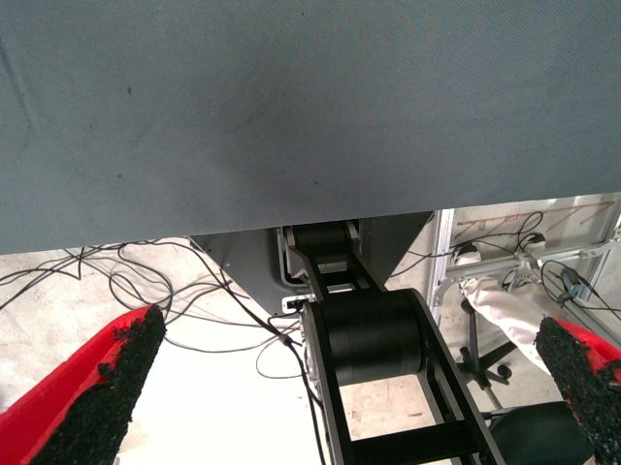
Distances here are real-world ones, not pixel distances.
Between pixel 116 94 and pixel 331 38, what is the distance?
0.103 m

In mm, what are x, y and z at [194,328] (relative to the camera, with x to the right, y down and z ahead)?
(-455, 345, 1398)

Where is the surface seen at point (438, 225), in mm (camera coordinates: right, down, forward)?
(424, -39, 1322)

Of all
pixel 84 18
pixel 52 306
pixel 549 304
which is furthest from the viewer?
pixel 549 304

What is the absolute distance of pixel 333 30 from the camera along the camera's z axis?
0.574ft

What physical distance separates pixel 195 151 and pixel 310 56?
0.074 meters

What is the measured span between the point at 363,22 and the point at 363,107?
3.9 centimetres

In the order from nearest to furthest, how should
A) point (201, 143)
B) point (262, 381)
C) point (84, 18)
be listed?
point (84, 18) < point (201, 143) < point (262, 381)

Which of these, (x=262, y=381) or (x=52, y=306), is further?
(x=262, y=381)

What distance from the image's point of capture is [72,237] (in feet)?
0.666

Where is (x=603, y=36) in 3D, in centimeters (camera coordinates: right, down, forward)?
(15.3, -10.7, 20.0)

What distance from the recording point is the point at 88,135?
0.179 m

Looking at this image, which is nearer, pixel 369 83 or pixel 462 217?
pixel 369 83

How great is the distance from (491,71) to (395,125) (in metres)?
0.058

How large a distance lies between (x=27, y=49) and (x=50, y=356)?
5.186 feet

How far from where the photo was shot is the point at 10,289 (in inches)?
47.64

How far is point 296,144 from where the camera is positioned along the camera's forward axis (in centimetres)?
20.0

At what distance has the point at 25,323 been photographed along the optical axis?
4.217 ft

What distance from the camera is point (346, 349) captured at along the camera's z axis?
48.4cm

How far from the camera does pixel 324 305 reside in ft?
1.723

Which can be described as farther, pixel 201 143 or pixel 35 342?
pixel 35 342

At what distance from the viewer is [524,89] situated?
0.682 feet
